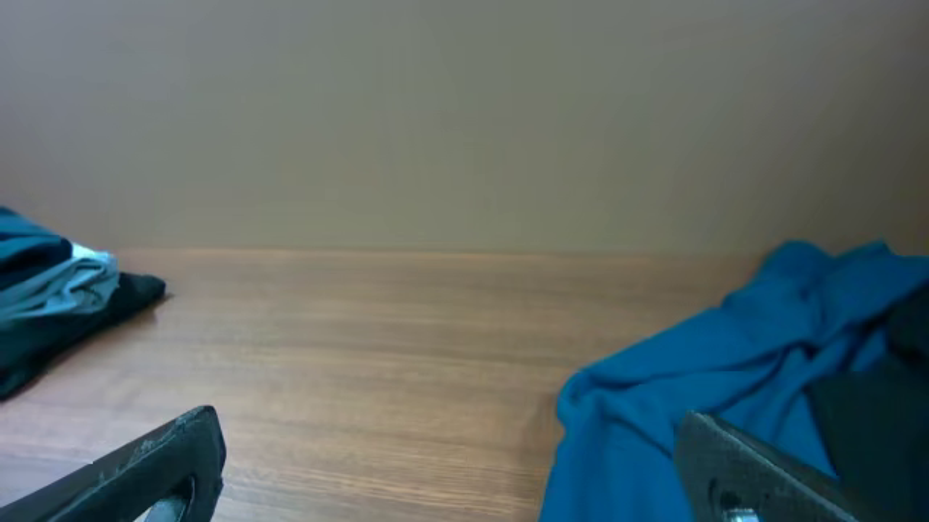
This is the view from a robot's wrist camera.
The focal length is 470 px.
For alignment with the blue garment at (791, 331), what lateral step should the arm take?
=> 0.273 m right.
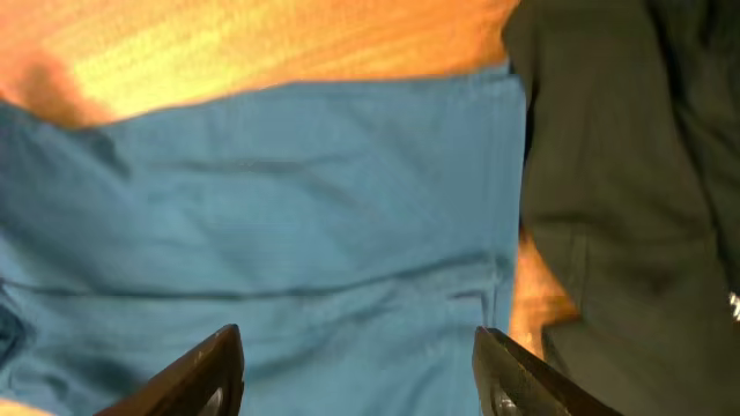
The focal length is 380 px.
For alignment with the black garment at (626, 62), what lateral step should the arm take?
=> 0.150 m right.
